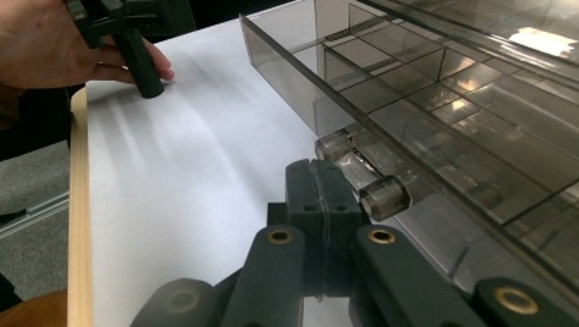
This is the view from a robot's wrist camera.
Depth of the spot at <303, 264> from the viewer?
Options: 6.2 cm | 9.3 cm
6.2 cm
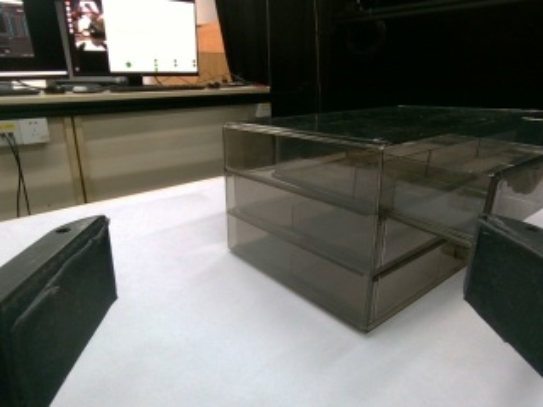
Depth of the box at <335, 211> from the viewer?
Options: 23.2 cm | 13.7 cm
23.2 cm
